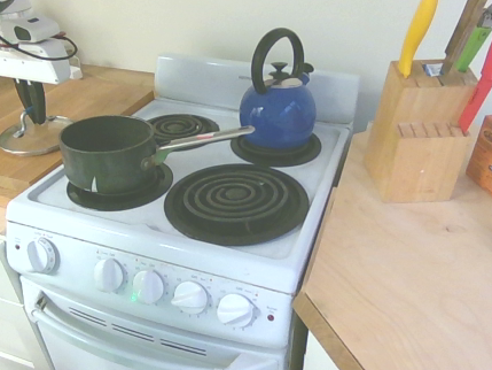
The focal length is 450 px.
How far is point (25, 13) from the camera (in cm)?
78.0
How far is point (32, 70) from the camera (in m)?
0.819
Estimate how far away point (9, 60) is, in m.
0.829
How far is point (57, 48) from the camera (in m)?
0.796
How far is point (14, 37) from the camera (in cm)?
77.1
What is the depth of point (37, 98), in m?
0.870
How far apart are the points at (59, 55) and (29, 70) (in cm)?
7.1
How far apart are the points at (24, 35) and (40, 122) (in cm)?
19.1
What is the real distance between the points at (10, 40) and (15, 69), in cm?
7.0
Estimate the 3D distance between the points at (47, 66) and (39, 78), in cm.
4.0
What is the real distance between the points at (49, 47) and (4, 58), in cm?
11.7
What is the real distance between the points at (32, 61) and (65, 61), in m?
0.058
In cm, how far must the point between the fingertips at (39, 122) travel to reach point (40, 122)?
1.3
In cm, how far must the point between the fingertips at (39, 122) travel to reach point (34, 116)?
2.1
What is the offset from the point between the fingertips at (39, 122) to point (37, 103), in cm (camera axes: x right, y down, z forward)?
1.2, -3.0, -3.7
